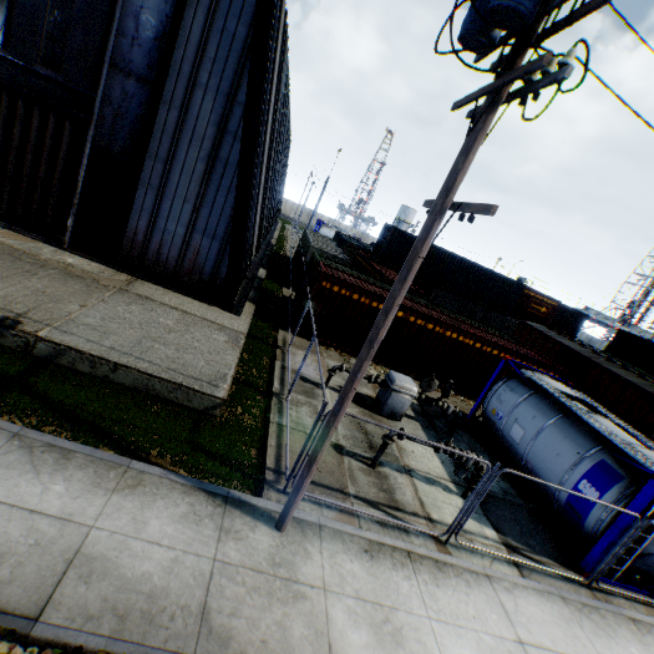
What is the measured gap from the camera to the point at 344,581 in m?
6.64

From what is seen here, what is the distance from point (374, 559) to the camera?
7.36 metres

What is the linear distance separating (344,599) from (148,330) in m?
8.00

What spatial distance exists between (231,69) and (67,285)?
27.3 ft

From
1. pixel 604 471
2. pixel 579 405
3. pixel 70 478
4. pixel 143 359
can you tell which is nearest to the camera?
pixel 70 478

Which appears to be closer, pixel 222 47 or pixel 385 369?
pixel 222 47

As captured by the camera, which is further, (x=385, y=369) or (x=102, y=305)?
(x=385, y=369)

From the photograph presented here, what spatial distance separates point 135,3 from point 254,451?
44.0ft

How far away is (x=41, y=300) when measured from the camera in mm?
9748

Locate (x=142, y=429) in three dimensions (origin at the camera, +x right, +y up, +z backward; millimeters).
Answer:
(-3781, -2098, -7937)

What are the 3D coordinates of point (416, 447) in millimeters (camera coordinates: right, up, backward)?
(2699, -3700, -12227)

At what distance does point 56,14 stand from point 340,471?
15401mm

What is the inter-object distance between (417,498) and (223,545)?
527 cm

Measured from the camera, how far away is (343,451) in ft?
33.7

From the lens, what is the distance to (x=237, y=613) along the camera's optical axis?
17.6 ft

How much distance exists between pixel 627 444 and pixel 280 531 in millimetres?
9447

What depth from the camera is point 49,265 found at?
1180cm

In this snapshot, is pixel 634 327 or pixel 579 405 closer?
pixel 579 405

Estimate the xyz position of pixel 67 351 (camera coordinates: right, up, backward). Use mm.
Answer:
(-5749, -563, -8548)

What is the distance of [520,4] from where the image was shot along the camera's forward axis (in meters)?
4.31

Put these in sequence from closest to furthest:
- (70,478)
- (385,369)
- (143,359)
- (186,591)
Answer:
(186,591), (70,478), (143,359), (385,369)

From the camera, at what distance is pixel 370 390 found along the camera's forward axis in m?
14.9

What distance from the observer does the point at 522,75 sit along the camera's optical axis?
431cm
